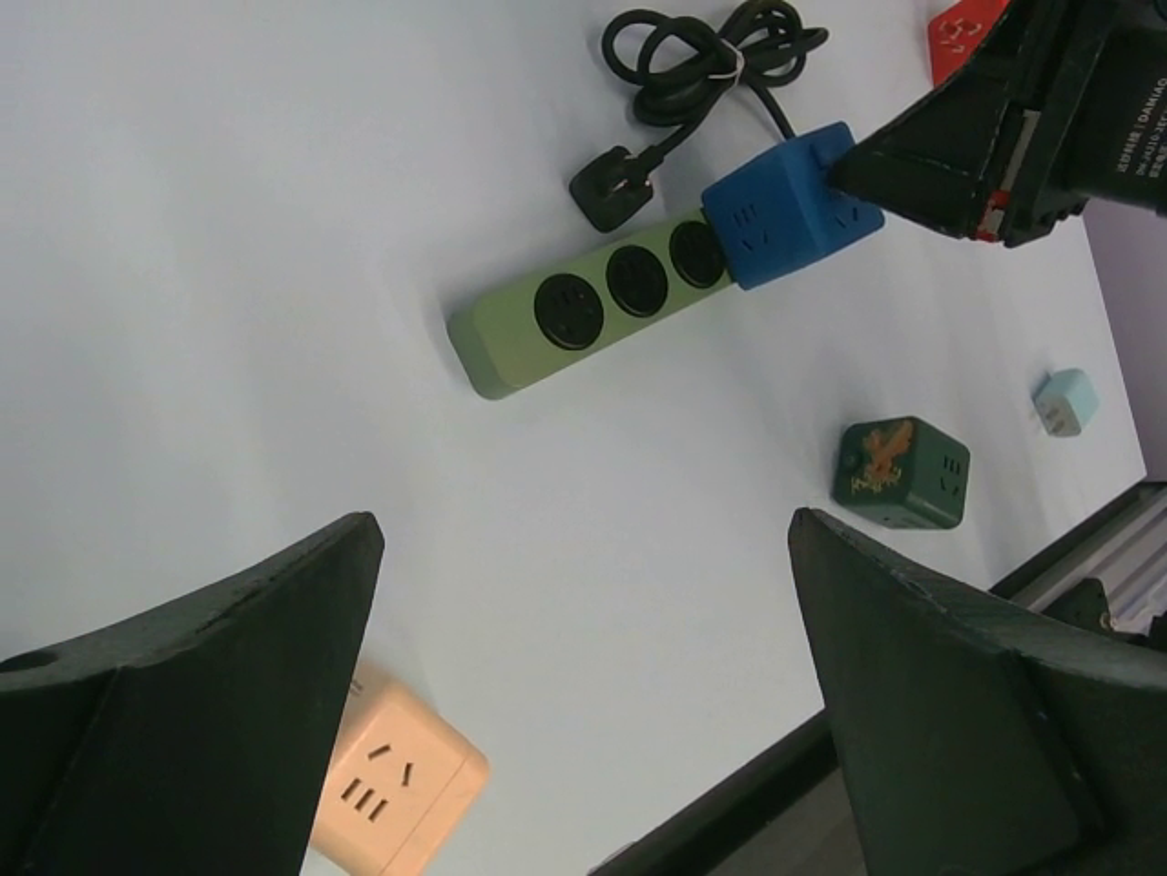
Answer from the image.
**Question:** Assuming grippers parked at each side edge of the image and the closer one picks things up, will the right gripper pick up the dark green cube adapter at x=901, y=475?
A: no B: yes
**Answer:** B

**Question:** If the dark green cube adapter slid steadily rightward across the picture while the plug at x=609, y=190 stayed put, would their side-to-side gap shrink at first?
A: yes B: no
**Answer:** B

